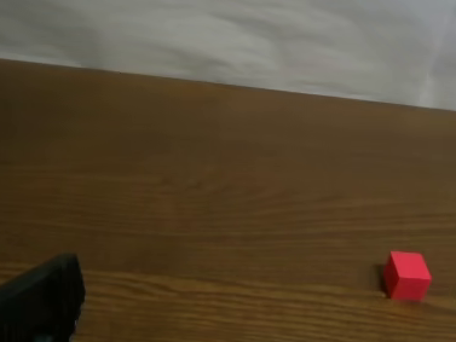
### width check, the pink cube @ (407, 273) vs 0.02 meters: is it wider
Yep

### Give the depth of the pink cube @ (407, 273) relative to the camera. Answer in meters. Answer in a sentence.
The camera is 0.299 meters from the pink cube @ (407, 273).

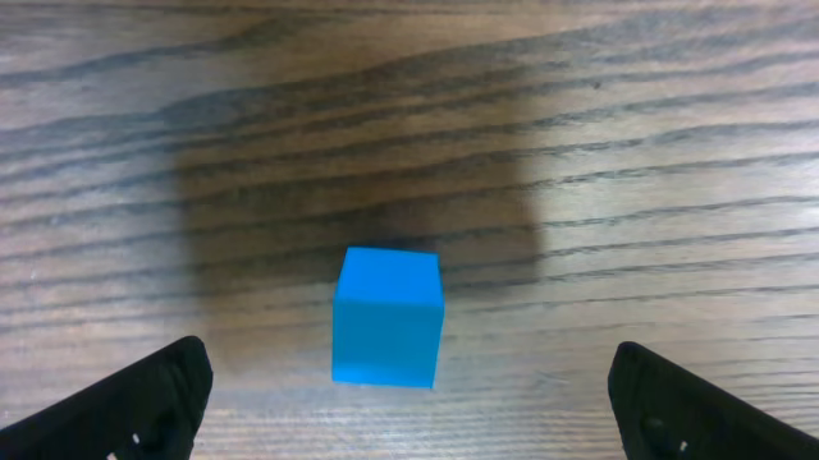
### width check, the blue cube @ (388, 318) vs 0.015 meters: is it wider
Yep

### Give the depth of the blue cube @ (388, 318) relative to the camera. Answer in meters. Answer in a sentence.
The camera is 0.096 meters from the blue cube @ (388, 318).

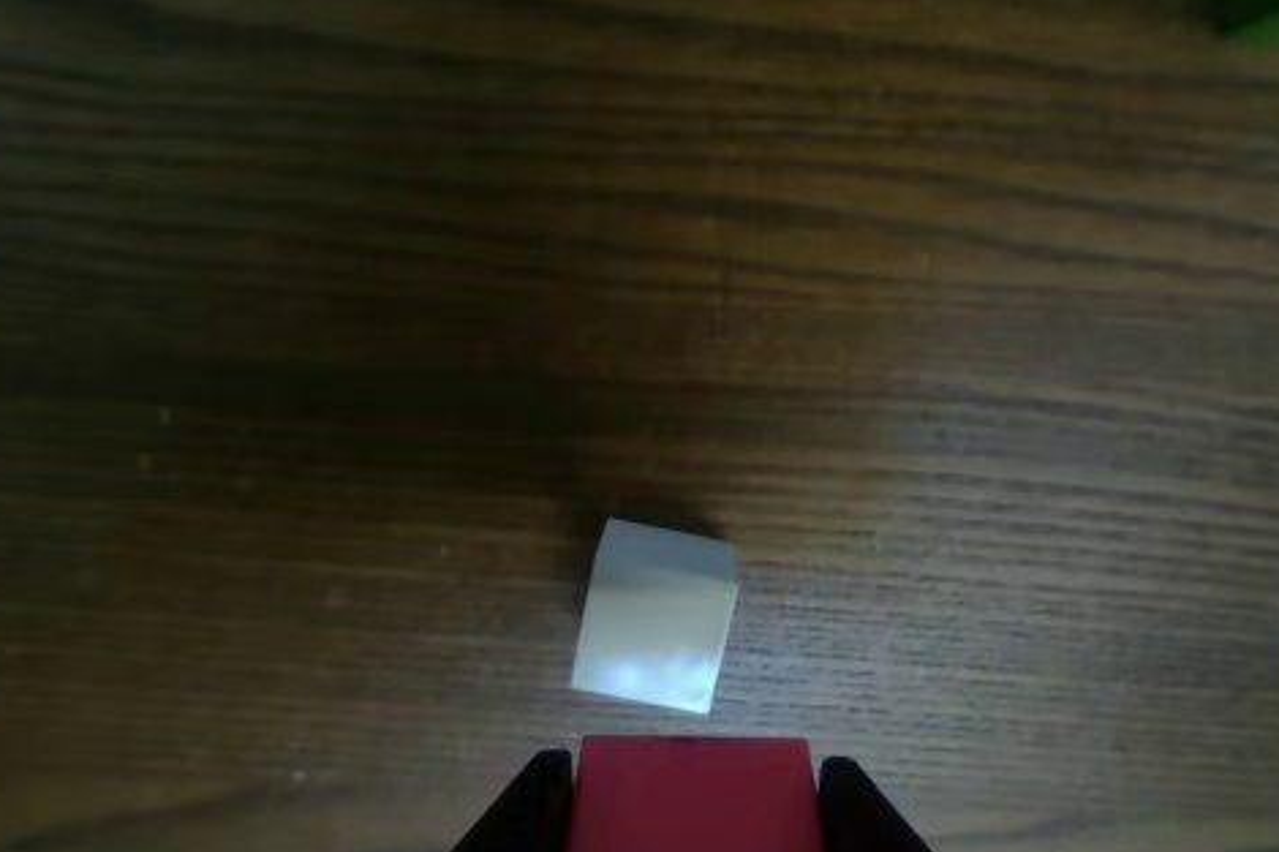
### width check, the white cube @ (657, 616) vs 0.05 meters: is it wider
Nope

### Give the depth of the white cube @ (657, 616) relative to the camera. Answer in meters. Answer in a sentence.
The camera is 0.161 meters from the white cube @ (657, 616).

